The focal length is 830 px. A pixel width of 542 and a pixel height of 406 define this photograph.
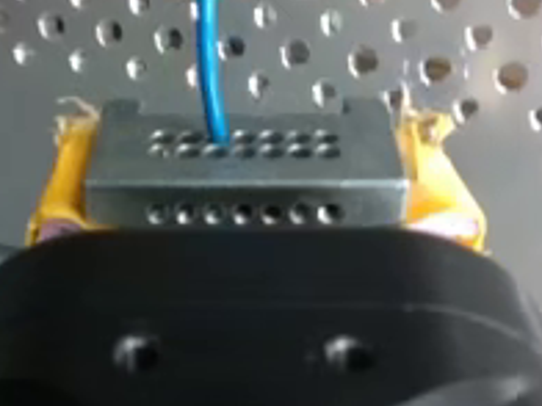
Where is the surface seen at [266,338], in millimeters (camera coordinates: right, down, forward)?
(0, 13, 77)

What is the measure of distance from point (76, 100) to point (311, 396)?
0.21m

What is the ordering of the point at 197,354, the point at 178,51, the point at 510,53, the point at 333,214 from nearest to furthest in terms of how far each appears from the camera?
1. the point at 197,354
2. the point at 333,214
3. the point at 510,53
4. the point at 178,51

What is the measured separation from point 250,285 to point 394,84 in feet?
0.54

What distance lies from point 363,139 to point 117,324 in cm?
6.3

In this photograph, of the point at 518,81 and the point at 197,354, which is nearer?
the point at 197,354

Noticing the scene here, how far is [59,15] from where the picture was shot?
0.850 feet

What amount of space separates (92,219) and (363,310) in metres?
0.06

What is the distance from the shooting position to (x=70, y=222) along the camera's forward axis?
121 mm

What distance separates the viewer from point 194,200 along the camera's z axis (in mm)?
121

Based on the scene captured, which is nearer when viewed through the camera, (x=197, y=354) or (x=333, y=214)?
(x=197, y=354)

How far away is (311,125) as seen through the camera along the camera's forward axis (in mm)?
133

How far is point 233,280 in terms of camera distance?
0.09 meters

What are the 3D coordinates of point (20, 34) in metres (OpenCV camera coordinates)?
(-0.081, -0.055, 0.264)

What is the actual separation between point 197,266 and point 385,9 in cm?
16.4

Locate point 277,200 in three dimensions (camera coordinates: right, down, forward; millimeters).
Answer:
(1, 0, 121)

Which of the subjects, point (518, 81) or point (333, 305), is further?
point (518, 81)

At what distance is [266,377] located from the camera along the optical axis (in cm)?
7.3

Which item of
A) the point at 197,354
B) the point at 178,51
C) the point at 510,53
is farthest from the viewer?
the point at 178,51

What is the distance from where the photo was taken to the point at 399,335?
78 mm

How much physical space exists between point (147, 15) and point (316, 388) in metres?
0.20

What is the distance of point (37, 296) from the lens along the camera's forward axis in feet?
0.27

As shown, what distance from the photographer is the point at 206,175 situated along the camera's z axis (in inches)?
4.74
